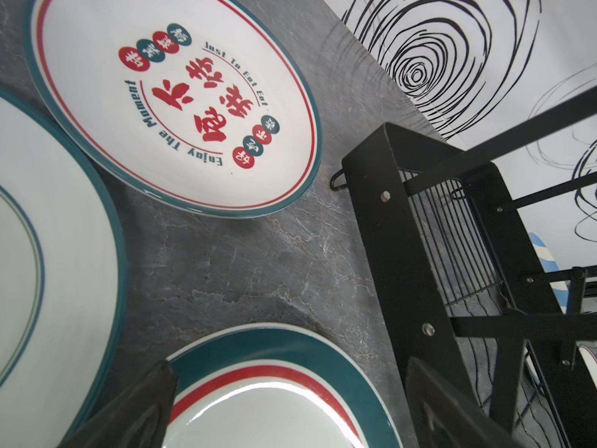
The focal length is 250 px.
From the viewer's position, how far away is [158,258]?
0.15m

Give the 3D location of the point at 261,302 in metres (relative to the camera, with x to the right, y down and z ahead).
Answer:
(-0.027, 0.052, 0.175)

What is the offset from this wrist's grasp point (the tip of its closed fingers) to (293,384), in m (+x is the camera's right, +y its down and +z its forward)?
(-0.001, 0.047, 0.067)

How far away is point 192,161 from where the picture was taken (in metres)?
0.17

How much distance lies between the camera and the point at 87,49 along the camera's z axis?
6.11 inches

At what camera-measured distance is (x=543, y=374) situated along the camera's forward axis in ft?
1.04

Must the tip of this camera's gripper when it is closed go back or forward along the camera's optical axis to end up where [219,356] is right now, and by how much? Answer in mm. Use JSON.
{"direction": "forward", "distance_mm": 44}

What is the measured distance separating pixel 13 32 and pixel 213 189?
139 millimetres

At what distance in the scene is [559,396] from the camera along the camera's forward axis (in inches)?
12.00

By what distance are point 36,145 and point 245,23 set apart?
19.7cm

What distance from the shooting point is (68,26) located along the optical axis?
0.15 meters

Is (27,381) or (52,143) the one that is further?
(52,143)

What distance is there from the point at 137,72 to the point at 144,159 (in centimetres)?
6.7

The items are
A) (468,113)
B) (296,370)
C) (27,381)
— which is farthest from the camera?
(468,113)

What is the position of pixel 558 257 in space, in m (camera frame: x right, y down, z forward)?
(0.675, 0.081, 0.667)

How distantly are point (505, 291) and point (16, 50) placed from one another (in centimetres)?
54.7

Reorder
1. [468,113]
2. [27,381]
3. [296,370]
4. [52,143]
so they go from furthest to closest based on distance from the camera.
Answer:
1. [468,113]
2. [296,370]
3. [52,143]
4. [27,381]

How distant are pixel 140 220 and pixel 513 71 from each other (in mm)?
585

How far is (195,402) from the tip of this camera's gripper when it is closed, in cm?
7.3

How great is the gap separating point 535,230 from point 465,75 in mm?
428

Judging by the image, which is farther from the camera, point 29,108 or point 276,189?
point 276,189

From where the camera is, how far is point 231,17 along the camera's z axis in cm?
22.9

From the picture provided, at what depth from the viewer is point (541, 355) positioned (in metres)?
0.32

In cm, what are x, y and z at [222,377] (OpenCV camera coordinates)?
(-4.3, 8.1, 13.9)

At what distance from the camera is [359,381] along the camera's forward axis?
0.574 feet

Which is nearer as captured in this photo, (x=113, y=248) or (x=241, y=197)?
(x=113, y=248)

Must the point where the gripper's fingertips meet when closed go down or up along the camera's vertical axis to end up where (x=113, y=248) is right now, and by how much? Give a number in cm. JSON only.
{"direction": "up", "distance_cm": 3.9}
